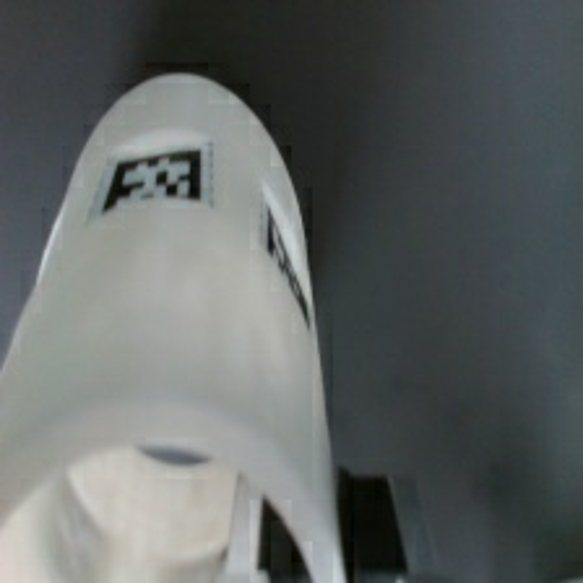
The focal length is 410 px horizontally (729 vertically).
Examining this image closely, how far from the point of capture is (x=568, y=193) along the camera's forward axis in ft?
0.56

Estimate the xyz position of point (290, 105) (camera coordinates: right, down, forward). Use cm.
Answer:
(-0.2, -3.9, 15.8)

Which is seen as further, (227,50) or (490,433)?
(490,433)

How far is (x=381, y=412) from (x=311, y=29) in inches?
3.87

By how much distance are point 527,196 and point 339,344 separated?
0.277 ft

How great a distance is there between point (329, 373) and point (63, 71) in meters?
0.12

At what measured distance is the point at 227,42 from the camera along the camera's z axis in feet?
0.50

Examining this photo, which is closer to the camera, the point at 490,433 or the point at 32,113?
the point at 32,113

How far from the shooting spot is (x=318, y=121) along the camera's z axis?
16.0 centimetres

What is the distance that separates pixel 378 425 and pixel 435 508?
40 millimetres

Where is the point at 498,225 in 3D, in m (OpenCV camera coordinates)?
(0.085, -0.014, 0.172)

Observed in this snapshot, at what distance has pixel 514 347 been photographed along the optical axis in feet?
0.60

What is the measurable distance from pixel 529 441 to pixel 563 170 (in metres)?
0.07

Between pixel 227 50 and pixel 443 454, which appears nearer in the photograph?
pixel 227 50

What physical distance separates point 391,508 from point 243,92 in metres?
0.10

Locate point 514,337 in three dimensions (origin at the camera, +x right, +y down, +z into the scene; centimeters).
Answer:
(9.7, 1.3, 18.3)

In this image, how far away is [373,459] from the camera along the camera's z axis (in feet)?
0.63

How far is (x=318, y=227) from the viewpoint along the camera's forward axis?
16.8cm

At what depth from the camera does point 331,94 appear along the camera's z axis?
15.8 centimetres

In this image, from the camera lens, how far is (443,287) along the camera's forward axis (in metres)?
0.18

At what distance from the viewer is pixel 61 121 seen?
15.5cm
